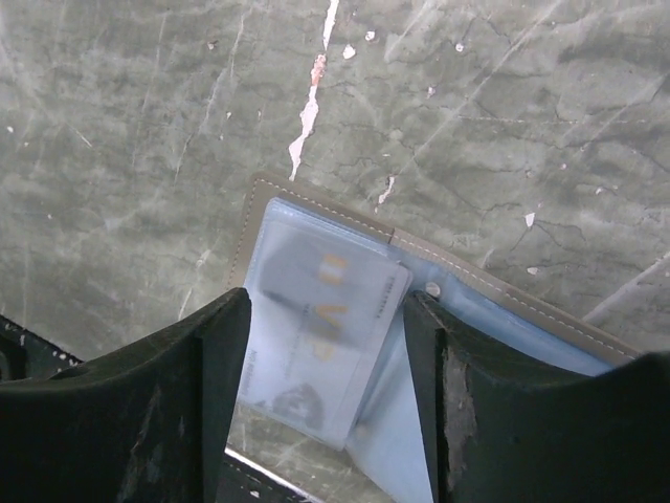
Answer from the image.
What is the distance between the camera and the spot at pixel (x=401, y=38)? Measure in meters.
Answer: Roughly 0.130 m.
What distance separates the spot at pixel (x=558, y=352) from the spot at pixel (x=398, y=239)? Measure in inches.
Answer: The distance is about 2.6 in.
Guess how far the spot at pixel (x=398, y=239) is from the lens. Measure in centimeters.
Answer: Depth: 14.8 cm.
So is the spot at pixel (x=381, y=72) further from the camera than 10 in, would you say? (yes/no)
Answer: no
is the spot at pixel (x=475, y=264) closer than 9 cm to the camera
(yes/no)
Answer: no
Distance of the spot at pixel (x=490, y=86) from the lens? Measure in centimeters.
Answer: I'd say 12.6 cm.
